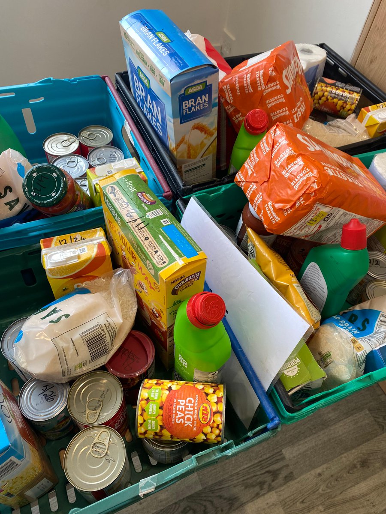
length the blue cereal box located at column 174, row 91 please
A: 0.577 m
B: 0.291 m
B: 0.291 m
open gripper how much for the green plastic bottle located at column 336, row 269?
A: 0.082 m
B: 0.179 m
A: 0.082 m
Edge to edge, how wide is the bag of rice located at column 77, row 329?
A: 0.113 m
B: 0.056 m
A: 0.113 m
